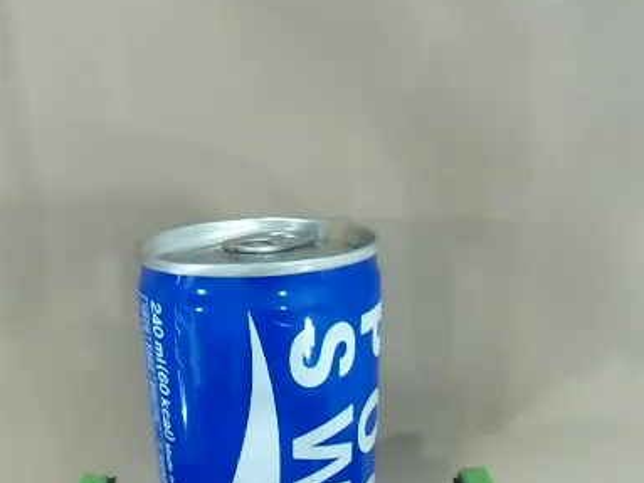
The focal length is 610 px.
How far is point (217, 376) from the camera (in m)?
0.112
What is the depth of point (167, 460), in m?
0.126
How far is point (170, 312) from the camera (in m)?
0.114
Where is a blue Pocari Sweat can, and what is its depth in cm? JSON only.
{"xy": [268, 455], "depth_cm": 11.5}
